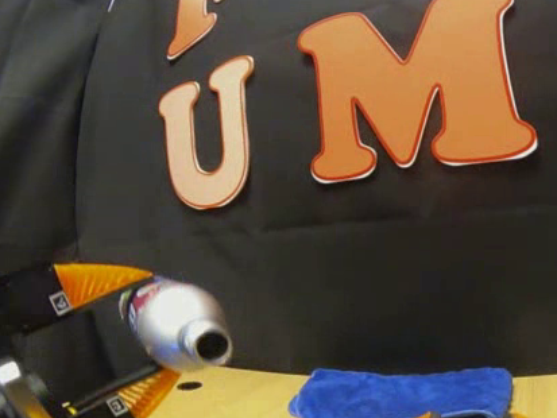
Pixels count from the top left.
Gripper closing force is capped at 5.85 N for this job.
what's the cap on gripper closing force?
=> The gripper closing force is capped at 5.85 N.
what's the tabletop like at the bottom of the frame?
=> It's a light, yellowish wood-look surface.
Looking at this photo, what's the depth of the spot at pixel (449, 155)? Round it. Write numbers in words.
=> Fifty-eight centimetres.
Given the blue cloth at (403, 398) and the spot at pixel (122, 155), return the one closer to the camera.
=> The blue cloth at (403, 398).
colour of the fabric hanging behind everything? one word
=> Black
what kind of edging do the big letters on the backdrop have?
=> They have a darker reddish outline running just inside their edges.
